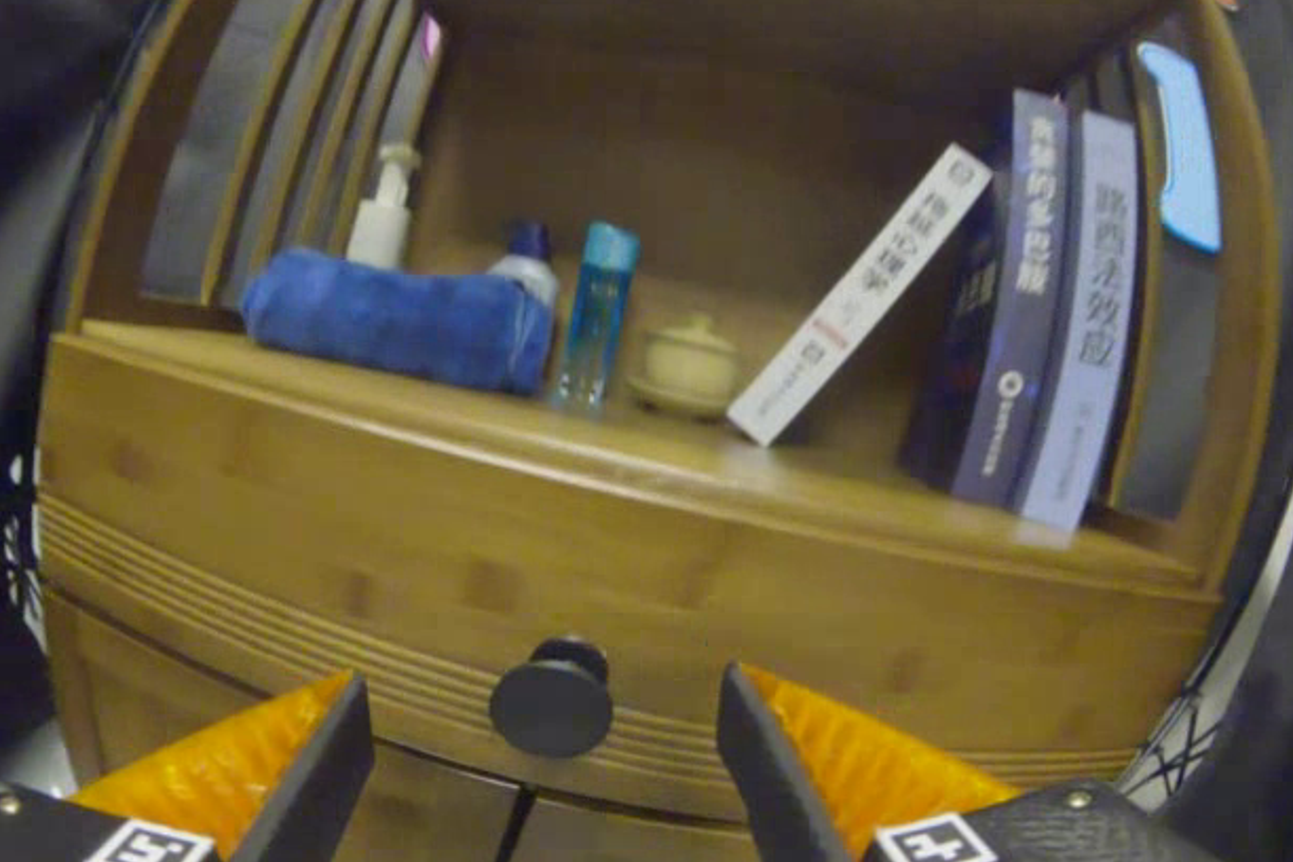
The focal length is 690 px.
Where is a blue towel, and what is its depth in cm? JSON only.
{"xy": [429, 326], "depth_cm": 35.4}
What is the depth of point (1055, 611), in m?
0.214
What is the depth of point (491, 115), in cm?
57.7
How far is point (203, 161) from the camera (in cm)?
61.3
